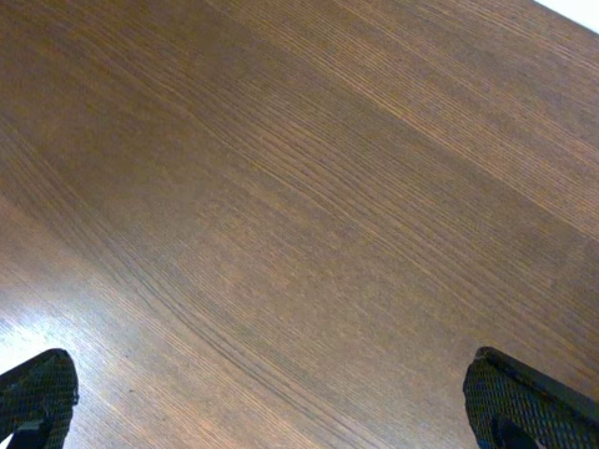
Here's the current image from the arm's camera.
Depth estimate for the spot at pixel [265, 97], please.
380 mm.
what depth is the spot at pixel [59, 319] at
383 mm.
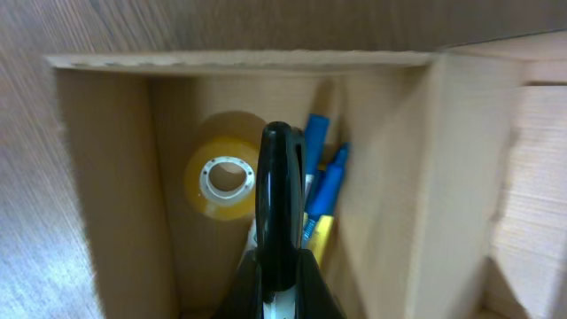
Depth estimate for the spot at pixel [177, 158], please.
202 mm.
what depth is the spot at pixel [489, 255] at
220 mm.
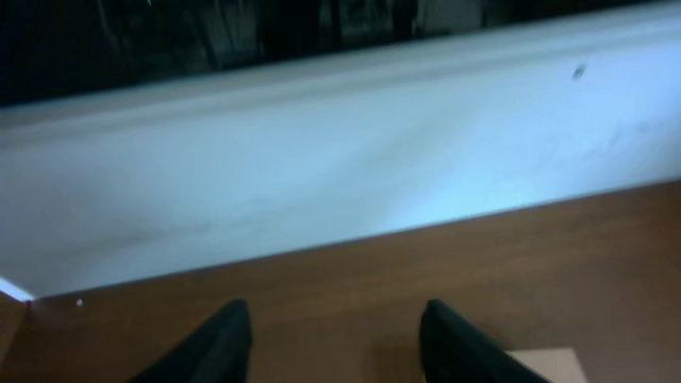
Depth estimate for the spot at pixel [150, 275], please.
716 mm.
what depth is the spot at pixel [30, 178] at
495 mm.
